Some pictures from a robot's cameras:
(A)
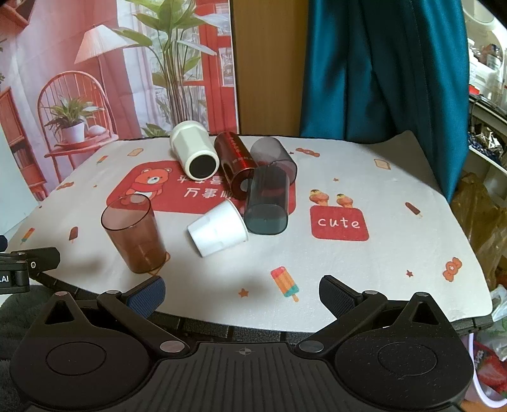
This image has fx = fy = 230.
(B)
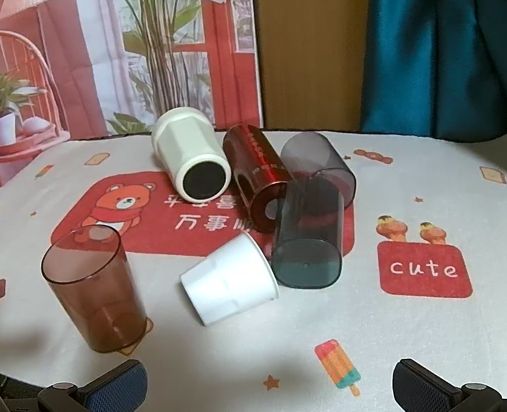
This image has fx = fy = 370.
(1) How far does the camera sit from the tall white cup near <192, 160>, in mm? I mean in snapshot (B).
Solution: I'd estimate 430 mm.
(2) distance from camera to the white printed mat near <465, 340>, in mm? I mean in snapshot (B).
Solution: Approximately 267 mm.
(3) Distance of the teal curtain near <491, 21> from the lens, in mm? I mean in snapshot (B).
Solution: Approximately 396 mm.
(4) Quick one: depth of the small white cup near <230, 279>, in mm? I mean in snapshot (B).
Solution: The small white cup near <230, 279> sits about 288 mm away.
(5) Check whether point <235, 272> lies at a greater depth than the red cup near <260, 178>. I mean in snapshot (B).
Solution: No
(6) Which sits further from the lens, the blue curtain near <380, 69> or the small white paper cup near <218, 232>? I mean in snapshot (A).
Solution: The blue curtain is further.
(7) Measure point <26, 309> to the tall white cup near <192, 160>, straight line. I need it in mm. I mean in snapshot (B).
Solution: The distance is about 249 mm.
